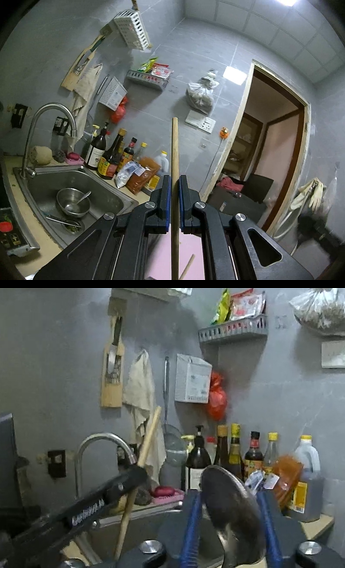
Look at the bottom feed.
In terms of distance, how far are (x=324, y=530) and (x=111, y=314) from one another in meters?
0.918

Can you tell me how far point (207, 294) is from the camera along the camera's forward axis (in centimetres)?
99.8

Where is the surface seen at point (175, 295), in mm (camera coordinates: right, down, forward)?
(-5, -443, 818)

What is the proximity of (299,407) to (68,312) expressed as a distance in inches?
30.74

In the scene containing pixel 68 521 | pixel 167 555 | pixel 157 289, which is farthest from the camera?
pixel 157 289

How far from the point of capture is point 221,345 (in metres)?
1.047

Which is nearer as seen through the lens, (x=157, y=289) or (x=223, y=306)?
(x=157, y=289)

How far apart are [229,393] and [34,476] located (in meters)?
0.761

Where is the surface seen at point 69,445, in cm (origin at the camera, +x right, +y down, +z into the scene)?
(-30.7, 5.0, 74.6)

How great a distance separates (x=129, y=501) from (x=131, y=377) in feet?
2.071

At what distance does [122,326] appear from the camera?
80.7cm

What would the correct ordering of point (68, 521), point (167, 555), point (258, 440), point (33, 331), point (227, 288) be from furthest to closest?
point (227, 288), point (258, 440), point (33, 331), point (68, 521), point (167, 555)

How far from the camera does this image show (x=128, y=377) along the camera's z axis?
32.84 inches

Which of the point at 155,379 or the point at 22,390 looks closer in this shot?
the point at 22,390

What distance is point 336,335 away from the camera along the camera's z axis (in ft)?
2.135

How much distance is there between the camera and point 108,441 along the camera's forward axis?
829mm

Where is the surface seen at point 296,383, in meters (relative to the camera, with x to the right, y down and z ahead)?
(0.396, -0.145, 0.781)

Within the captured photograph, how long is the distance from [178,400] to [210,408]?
13.1cm

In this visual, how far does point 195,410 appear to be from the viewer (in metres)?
1.015

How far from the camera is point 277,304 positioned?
82.5 cm

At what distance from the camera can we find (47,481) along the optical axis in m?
0.708

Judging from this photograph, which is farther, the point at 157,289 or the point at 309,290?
the point at 157,289

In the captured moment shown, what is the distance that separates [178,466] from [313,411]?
0.502m
